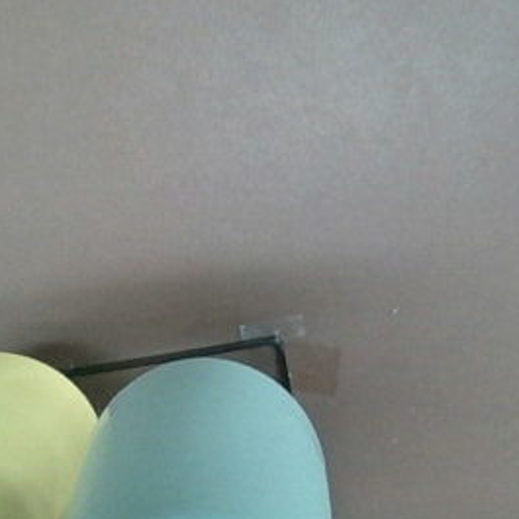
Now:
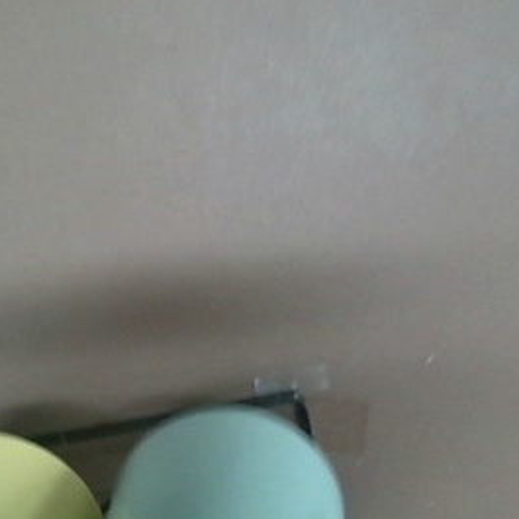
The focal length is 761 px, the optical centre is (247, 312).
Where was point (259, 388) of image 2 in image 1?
[244, 333]
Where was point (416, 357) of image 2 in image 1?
[382, 309]
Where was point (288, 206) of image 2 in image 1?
[272, 173]
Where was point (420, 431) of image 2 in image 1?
[385, 375]
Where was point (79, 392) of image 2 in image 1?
[87, 334]
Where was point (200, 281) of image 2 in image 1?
[194, 238]
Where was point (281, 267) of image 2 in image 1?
[264, 227]
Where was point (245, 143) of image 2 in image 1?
[235, 118]
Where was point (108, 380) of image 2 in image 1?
[113, 324]
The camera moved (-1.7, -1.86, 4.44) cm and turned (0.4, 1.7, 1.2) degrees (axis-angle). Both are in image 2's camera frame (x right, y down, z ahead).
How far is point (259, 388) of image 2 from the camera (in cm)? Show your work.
In image 1: (244, 333)
Lens distortion: small
With the camera's turn undone = (244, 333) rotated by (-0.4, -1.7, -1.2) degrees = (222, 339)
Shift in y = 339 - 388 = -49 px
Pixels from centre = 339 - 312 = 27 px
Depth = (focal length * move down - pixels from centre * move ahead) / shift = (761 * (-1.86) - 27 * 4.44) / (-49) = (-1415.46 - 119.88) / (-49) = -1535.34 / (-49) = 31.3 cm
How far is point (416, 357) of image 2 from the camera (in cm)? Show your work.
In image 1: (382, 309)
Lens distortion: small
With the camera's turn undone = (382, 309) rotated by (-0.4, -1.7, -1.2) degrees = (359, 312)
Shift in x = 359 - 416 = -57 px
Pixels from centre = 359 - 247 = 112 px
Depth = (focal length * move right - pixels from centre * move ahead) / shift = (761 * (-1.7) - 112 * 4.44) / (-57) = (-1293.7 - 497.28) / (-57) = -1790.98 / (-57) = 31.4 cm
